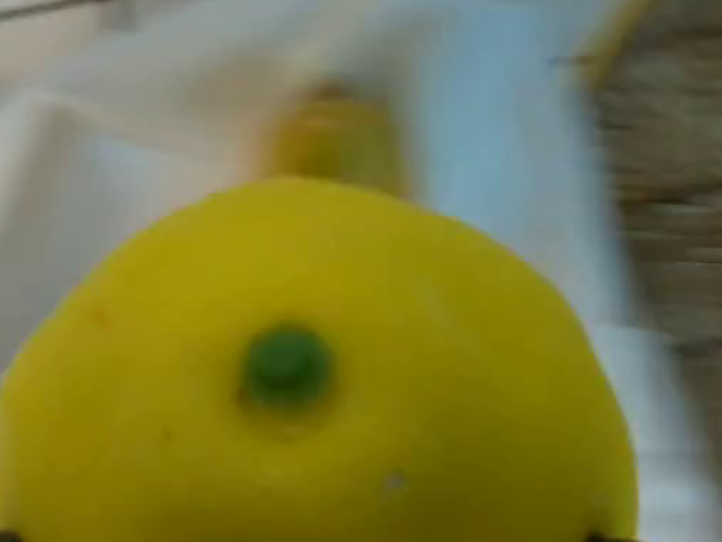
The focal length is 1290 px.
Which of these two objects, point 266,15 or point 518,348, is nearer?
point 518,348

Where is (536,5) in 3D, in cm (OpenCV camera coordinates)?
(4.2, -6.4, 31.9)

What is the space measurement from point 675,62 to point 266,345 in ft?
0.73

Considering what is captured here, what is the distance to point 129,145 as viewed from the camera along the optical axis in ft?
0.88

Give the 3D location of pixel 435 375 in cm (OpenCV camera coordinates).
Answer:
(0.6, 0.8, 10.5)

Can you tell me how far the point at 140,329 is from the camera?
0.11m

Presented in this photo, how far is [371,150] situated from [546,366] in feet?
0.46

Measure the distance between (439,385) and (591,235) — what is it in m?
0.15

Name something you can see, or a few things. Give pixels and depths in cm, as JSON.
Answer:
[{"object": "lemon", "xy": [309, 482], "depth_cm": 10.0}]

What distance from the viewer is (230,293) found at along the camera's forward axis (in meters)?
0.11

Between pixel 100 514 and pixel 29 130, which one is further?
pixel 29 130

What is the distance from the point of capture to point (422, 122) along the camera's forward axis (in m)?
0.24

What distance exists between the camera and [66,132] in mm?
268

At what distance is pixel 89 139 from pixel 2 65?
0.05m

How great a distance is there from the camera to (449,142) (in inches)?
9.49

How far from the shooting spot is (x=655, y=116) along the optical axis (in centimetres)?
30.9

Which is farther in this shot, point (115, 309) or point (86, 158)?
point (86, 158)

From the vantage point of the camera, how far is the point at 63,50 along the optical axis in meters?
0.31
